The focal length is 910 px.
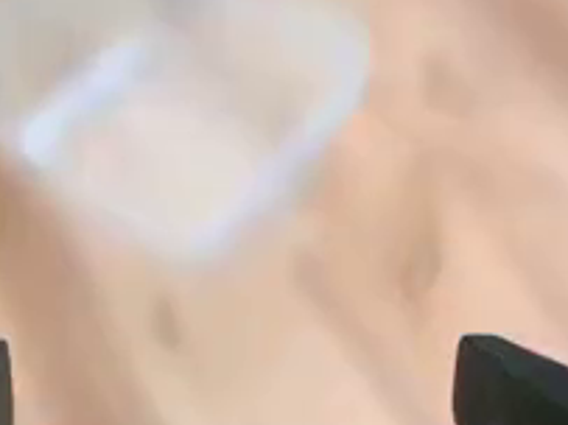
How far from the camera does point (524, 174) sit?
371 mm

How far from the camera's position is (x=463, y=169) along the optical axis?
1.231ft

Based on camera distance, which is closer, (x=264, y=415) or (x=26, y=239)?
(x=264, y=415)

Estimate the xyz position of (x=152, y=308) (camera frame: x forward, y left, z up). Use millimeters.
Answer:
(350, 52, -38)

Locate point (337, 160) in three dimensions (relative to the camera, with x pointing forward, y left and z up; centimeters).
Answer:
(38.2, -2.0, 2.1)

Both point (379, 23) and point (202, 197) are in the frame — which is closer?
point (202, 197)

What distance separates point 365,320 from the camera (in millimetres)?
341

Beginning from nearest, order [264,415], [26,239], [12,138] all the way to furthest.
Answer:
[264,415] < [26,239] < [12,138]

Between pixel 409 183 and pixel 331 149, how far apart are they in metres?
0.036

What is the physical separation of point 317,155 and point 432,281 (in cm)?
7.4

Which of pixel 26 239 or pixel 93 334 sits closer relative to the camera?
pixel 93 334

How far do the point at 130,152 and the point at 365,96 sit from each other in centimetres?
10.4

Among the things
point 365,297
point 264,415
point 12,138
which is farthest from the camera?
point 12,138

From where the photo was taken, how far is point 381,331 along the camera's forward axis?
338 millimetres

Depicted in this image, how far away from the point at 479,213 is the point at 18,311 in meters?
0.184

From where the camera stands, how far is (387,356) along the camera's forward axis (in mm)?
332

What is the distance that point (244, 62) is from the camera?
41.8 cm

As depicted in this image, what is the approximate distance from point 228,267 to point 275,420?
6.6 centimetres

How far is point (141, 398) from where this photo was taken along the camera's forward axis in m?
0.329

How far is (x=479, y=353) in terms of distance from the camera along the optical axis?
10.5 cm

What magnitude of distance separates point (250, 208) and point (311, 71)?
0.077 metres

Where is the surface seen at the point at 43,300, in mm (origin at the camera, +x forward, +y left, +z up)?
(355, 97, -35)

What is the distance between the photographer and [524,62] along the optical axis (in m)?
0.404
